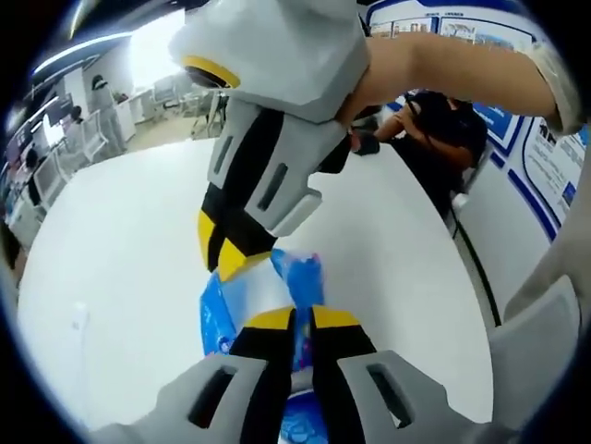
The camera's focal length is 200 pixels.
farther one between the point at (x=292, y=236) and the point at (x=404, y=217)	point at (x=404, y=217)
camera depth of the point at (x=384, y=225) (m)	0.269
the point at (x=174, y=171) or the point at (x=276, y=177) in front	point at (x=276, y=177)
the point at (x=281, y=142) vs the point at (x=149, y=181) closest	point at (x=281, y=142)
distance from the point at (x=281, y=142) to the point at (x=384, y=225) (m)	0.224
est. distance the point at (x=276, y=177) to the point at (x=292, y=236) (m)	0.153
